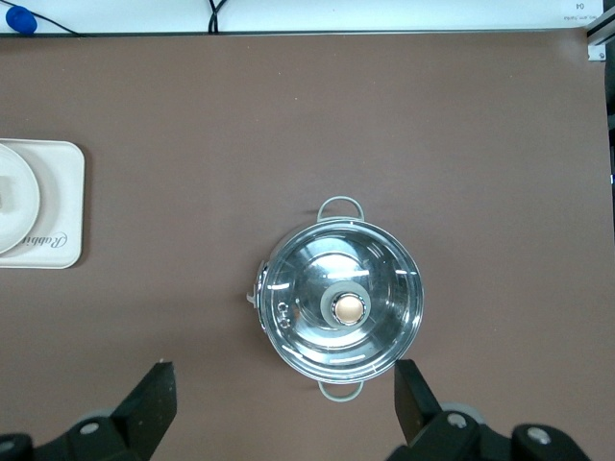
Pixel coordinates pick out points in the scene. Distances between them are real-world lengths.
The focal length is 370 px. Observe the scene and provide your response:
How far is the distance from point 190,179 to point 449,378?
0.60 meters

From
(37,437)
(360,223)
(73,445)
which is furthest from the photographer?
(37,437)

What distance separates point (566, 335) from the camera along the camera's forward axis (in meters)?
0.71

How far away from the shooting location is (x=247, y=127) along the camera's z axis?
667 millimetres

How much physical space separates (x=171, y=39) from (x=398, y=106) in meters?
0.43

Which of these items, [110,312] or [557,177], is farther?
[557,177]

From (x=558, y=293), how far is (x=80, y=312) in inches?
34.66

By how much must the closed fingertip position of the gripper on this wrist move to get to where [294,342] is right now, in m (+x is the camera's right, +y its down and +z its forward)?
(-0.013, 0.113, 0.419)

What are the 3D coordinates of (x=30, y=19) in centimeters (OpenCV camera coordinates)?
(-47.9, -36.4, 63.4)

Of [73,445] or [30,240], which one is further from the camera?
[30,240]

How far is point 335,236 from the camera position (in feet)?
2.06

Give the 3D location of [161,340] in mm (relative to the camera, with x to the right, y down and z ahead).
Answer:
(-261, 191, 653)

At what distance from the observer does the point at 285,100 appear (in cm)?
67.2

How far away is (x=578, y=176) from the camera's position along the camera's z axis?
71.1cm

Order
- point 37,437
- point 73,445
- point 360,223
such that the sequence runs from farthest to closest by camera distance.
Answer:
point 37,437 → point 360,223 → point 73,445

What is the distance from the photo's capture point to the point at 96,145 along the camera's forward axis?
25.52 inches

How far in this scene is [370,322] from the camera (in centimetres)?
61.7

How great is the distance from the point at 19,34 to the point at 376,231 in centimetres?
69.9

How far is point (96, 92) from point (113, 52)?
0.08 m

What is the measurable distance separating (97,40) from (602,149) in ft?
3.15

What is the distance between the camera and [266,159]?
0.67 meters

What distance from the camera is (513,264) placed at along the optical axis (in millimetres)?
700

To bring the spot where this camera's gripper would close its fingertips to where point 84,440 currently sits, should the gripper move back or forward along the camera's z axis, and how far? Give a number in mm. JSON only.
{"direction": "back", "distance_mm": 66}

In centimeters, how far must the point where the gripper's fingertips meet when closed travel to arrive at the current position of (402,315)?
46.6

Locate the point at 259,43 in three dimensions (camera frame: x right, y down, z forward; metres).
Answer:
(-0.090, -0.342, 0.670)

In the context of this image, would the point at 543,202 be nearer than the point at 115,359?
No

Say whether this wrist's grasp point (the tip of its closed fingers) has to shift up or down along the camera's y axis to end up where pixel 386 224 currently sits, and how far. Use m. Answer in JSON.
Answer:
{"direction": "up", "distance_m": 0.074}
